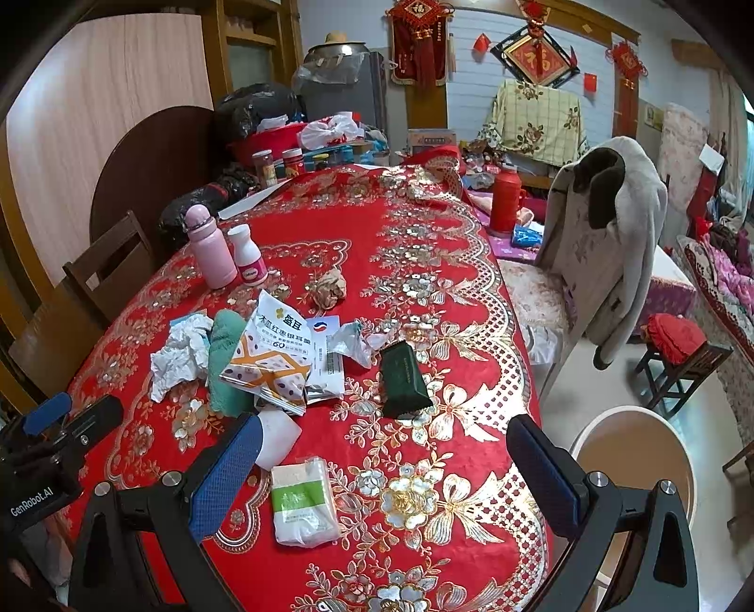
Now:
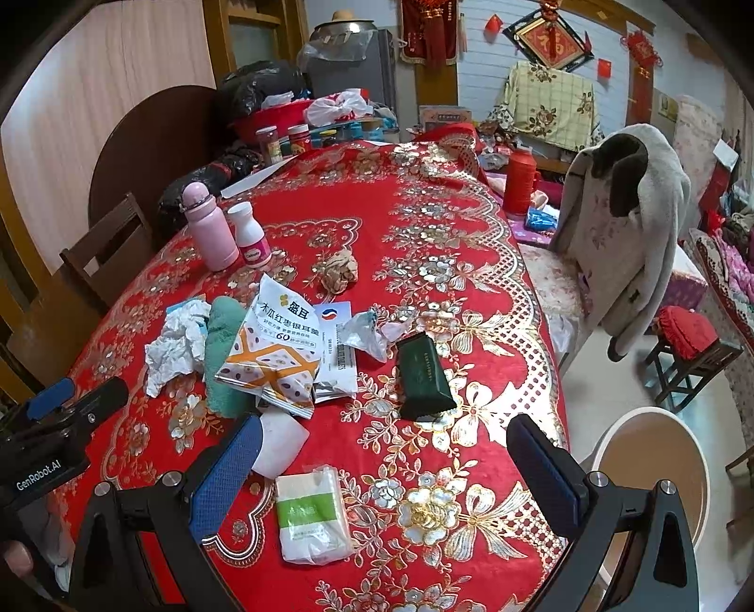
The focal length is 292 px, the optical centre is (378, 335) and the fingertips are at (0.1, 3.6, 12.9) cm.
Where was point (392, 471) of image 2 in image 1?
[375, 463]
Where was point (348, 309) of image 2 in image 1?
[337, 322]
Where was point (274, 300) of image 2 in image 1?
[270, 313]
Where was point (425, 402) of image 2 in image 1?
[405, 402]
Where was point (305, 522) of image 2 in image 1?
[297, 507]
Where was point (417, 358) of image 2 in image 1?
[397, 364]
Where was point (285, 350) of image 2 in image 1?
[281, 356]
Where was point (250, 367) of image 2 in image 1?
[251, 368]
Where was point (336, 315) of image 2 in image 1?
[326, 327]
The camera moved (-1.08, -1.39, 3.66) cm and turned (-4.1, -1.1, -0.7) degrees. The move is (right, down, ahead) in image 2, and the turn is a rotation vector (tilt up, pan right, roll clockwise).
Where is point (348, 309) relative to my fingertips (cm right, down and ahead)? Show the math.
Match in image 1: (337, 322)
Lens distortion: small
With the camera's turn undone = (337, 322) rotated by (4.1, 1.1, 0.7) degrees = (343, 301)
Disparity in y = 301 - 309 = -8 px, too small to triangulate
Depth by eye: about 33.9 cm
Right of the camera = (x - centre x) * depth / focal length = (348 - 378) * 33.9 / 292 = -3.5 cm
Down from the camera = (y - centre y) * depth / focal length = (309 - 335) * 33.9 / 292 = -3.0 cm
From the fingertips = (right, down, depth) - fingertips = (-3.5, -3.0, 33.9) - (0.1, 3.6, 12.9) = (-3.6, -6.6, 21.0) cm
Between the fingers? no
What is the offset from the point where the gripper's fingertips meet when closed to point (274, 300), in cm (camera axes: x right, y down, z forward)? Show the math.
Match in image 1: (270, 313)
Lens distortion: small
With the camera's turn undone = (270, 313) rotated by (4.1, 1.1, 0.7) degrees = (276, 291)
Disparity in y = 291 - 300 = -9 px, too small to triangulate
Depth by eye: about 27.2 cm
Right of the camera: about -10.3 cm
Down from the camera: about -3.4 cm
From the fingertips = (right, down, depth) - fingertips = (-10.3, -3.4, 27.2) - (0.1, 3.6, 12.9) = (-10.4, -7.0, 14.3) cm
Between the fingers? no
